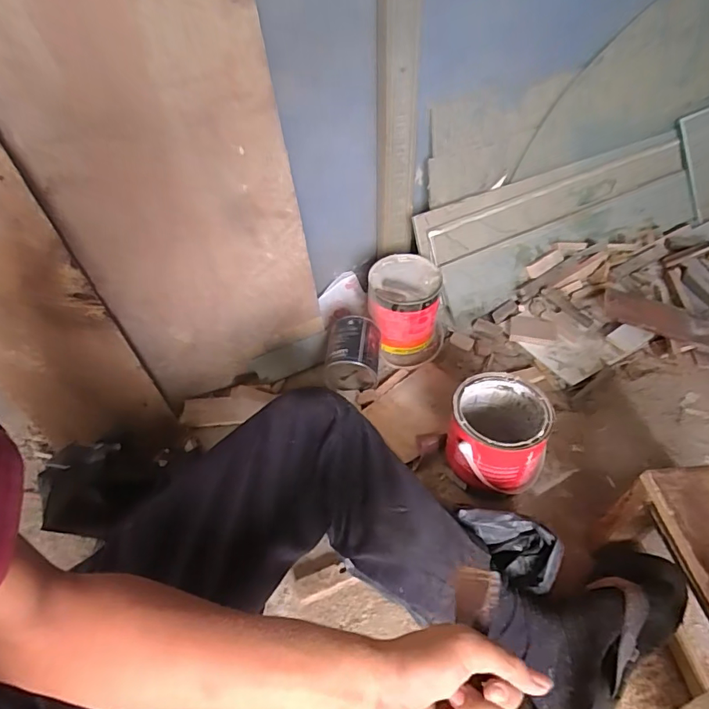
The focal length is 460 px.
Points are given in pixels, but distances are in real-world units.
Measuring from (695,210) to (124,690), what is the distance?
1.614 metres

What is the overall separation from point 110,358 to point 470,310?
73.7cm

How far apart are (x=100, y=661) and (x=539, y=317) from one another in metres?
1.004

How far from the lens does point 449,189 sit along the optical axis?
1.036 m

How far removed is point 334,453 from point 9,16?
0.633 metres

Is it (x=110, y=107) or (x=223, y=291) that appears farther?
(x=223, y=291)

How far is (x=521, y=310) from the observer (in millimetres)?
1082

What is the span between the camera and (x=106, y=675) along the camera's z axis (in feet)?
1.064

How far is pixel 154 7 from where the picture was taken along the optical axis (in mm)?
596

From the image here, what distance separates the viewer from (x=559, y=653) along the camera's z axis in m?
0.552

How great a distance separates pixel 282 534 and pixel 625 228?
120.4cm

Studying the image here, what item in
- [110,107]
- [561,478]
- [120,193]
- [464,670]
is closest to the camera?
[464,670]

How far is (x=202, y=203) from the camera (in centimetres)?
77.0

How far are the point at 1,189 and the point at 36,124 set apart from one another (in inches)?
3.80

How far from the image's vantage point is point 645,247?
1.213 m

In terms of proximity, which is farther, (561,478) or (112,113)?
(561,478)

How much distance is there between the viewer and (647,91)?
1.183m

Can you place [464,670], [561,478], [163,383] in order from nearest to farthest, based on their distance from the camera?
1. [464,670]
2. [561,478]
3. [163,383]

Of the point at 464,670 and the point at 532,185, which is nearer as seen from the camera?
the point at 464,670

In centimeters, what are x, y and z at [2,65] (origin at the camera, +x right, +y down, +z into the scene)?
(-42.0, -34.5, 55.3)

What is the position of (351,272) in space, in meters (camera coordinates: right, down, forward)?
(-0.006, -0.193, 1.094)

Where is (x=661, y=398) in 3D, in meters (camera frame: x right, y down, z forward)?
(0.606, 0.088, 0.915)

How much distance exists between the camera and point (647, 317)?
3.216 feet
